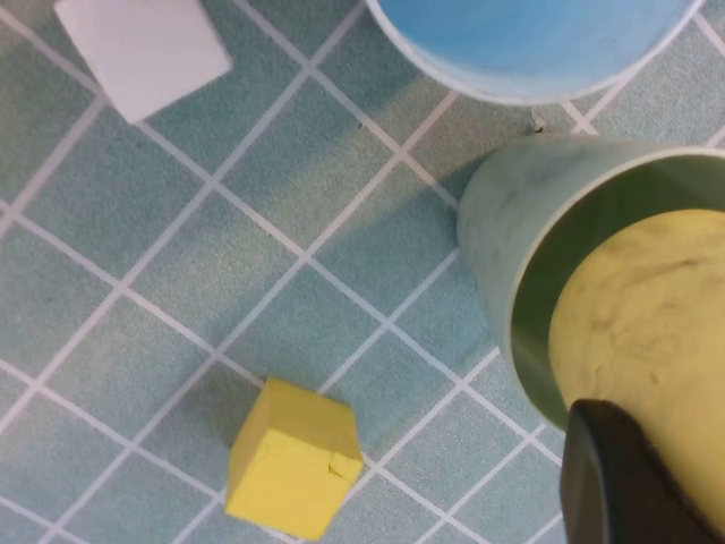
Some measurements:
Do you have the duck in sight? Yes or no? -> No.
